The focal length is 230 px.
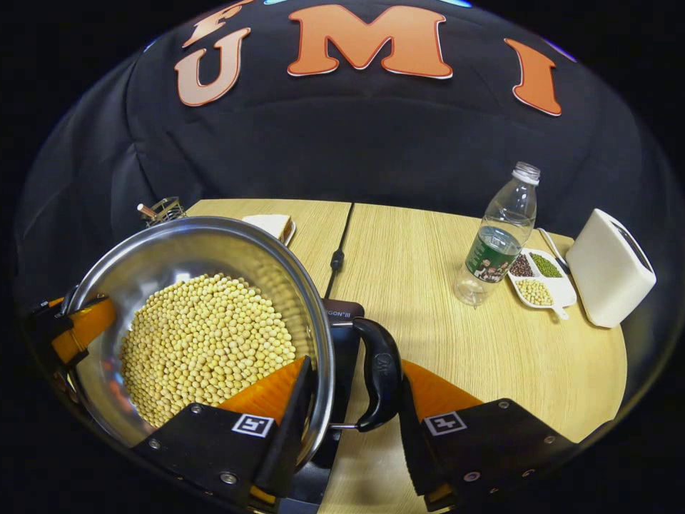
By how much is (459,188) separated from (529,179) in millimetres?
383

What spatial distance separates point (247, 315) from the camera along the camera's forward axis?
0.19 metres

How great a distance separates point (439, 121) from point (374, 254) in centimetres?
39.0

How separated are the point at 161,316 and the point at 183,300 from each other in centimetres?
3.3

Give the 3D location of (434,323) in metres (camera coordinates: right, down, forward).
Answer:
(0.119, 0.097, 0.271)

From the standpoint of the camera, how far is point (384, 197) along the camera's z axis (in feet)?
1.92

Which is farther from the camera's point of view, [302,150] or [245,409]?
[302,150]

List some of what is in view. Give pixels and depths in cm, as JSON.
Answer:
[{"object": "soybean-filled pot", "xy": [202, 336], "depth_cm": 16.3}]

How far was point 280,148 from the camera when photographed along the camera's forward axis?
0.50 metres

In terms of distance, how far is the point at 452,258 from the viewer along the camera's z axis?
0.37 metres

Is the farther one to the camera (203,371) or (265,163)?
(265,163)

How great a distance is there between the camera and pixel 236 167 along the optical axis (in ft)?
1.75

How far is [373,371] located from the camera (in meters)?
0.10

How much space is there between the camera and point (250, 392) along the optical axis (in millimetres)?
85

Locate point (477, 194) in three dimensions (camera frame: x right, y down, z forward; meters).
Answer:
(0.360, -0.193, 0.520)

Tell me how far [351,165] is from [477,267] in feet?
1.34

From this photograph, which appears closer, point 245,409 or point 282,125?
point 245,409

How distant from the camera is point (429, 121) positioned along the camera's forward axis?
0.41 meters
